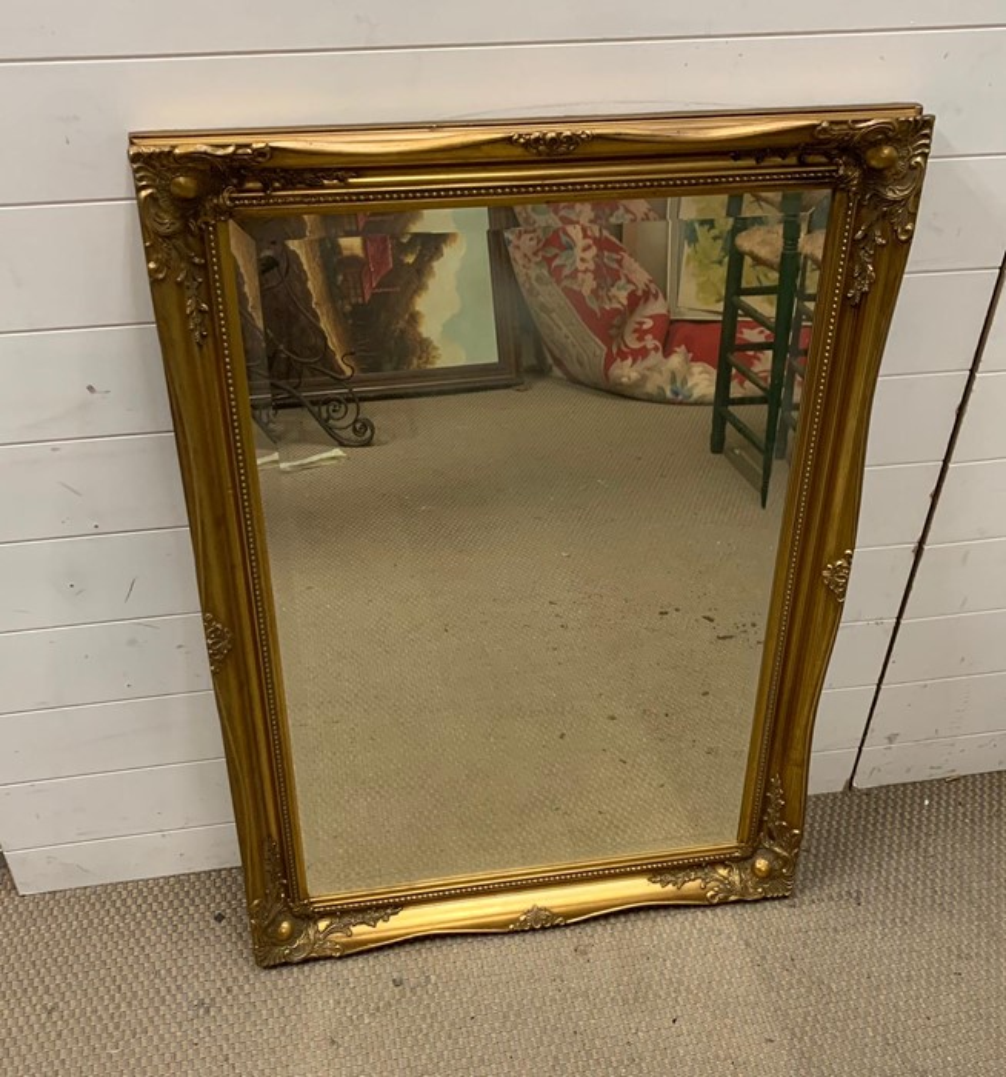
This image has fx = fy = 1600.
What depth would a depth sensor at the camera report for the mirror glass? [metres]
1.82 m.

From the ornate gold frame located at (462, 179), how far is the mirror glass located at (526, 517)? [metres]
0.41 m.

Need depth of the ornate gold frame located at (462, 179) from the camera. [metres]
1.59 m.

Can you tell if the spot at (914, 796) is closer to the camera than the carved scroll corner ornament located at (186, 214)? Write 1 for yes and 0 for no.
0

Distance from the carved scroll corner ornament located at (186, 214) to the spot at (914, 796)? [metres]
1.32 m.

How far does the camera sit from the spot at (326, 760)? [metres]
1.93 m.

Is the spot at (949, 799) set back farther from the camera than the spot at (379, 536)? Write 1 for yes and 0 for no.
1

Length of the straight line joining the spot at (326, 760) and the spot at (379, 536)? [metres]
0.32 m.

